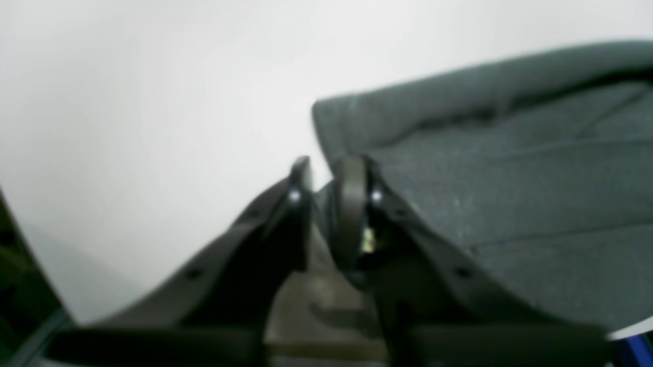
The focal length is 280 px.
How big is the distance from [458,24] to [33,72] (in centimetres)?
19.5

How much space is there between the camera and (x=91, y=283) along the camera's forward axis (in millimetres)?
188

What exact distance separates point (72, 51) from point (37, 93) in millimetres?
32

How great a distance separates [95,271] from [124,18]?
159mm

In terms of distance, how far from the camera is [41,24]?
12.1 cm

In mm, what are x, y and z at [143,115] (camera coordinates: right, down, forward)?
(-92, -35, 135)

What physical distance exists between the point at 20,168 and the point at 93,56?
0.294ft

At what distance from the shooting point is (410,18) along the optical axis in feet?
0.35

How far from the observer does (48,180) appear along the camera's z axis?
0.16 m

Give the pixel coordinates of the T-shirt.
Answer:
[509, 168]

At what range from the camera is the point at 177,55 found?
12.3 centimetres

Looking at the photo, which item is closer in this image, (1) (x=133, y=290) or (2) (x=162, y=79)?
(2) (x=162, y=79)

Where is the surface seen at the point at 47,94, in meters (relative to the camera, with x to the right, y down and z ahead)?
(-0.141, -0.046, 0.134)

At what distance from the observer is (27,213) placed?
0.17 meters

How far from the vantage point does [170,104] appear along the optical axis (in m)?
0.13

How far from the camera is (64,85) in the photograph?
132mm
